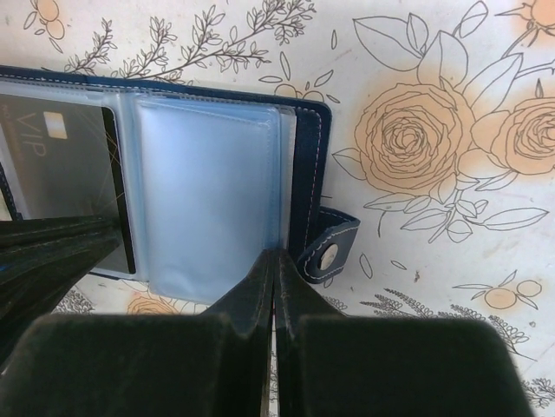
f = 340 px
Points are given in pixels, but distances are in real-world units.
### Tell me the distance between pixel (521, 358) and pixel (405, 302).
approximately 5.6 cm

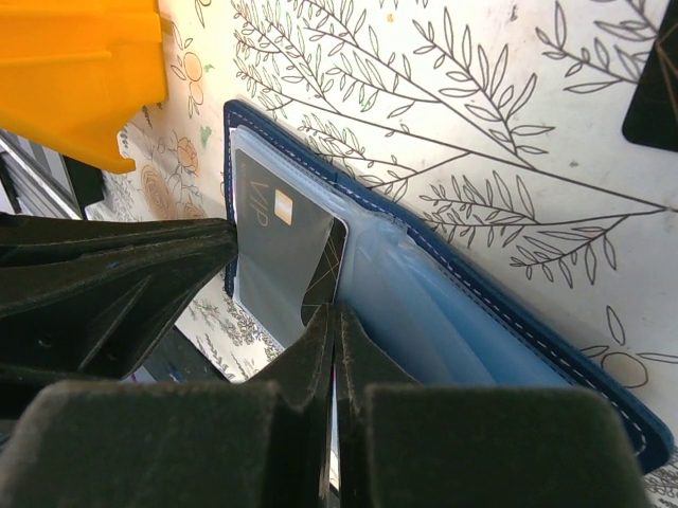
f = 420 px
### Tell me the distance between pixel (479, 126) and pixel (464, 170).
approximately 1.1 cm

